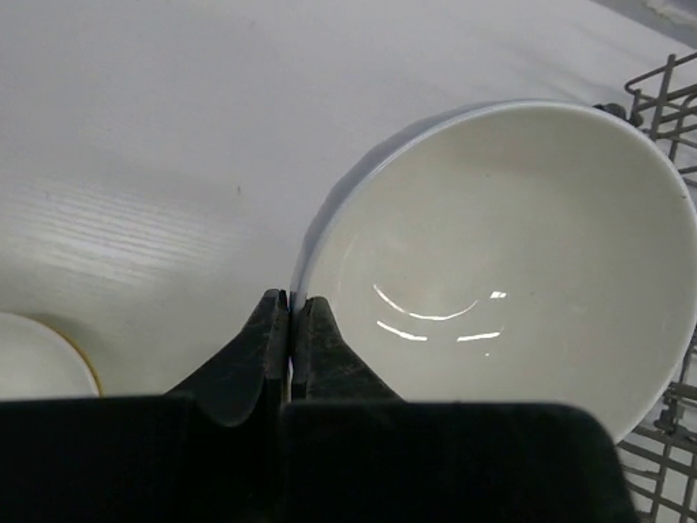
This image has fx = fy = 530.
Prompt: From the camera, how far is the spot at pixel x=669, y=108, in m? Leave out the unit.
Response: 0.436

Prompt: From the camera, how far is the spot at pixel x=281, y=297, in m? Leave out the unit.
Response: 0.137

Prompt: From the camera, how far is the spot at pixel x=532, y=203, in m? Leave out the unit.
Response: 0.180

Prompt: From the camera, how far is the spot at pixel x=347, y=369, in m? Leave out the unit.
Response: 0.091

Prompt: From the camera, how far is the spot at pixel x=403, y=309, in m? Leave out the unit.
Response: 0.190

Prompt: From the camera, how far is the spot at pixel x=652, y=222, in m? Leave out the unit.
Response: 0.159

